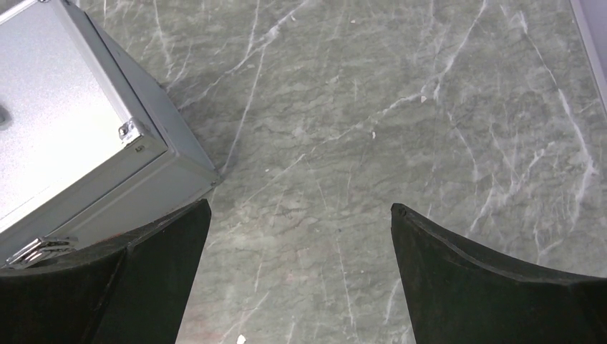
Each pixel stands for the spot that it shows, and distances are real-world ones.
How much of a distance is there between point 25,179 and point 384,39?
1.236 feet

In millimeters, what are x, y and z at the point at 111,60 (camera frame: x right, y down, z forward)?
(-153, -85, 239)

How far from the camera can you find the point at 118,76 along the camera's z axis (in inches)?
9.17

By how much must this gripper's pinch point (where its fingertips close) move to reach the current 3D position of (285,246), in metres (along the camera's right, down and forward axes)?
(-0.020, 0.064, 0.190)

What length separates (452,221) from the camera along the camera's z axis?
1.095ft

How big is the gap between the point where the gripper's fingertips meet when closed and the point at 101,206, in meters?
0.181

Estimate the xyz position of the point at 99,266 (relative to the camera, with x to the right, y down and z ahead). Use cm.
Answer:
(-5.1, 2.3, 7.4)

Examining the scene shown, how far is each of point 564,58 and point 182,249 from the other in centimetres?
46.0

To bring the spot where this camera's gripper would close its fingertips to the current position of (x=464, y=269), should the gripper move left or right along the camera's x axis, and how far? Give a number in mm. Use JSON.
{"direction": "right", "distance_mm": 45}

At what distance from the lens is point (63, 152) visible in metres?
0.205

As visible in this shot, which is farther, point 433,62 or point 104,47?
point 433,62

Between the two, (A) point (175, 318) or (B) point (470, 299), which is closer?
(B) point (470, 299)

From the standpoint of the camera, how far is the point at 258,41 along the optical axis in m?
0.397

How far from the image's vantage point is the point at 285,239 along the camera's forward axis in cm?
34.1

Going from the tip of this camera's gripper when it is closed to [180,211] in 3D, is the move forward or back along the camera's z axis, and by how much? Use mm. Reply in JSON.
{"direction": "back", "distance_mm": 26}

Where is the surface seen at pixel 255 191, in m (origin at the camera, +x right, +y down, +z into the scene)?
(-0.061, 0.024, 0.355)

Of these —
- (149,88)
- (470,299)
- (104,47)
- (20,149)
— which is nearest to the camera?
(470,299)

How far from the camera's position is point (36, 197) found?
199mm

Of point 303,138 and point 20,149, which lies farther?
point 303,138

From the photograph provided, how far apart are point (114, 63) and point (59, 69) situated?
0.036 meters

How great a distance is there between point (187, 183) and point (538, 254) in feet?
1.206

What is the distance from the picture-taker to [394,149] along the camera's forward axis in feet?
1.164

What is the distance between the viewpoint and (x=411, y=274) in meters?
0.117

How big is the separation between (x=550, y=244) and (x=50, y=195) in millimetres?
443

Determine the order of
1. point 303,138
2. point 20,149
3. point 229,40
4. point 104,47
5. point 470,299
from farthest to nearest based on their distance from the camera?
point 229,40, point 303,138, point 104,47, point 20,149, point 470,299

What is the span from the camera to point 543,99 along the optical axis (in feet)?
1.169
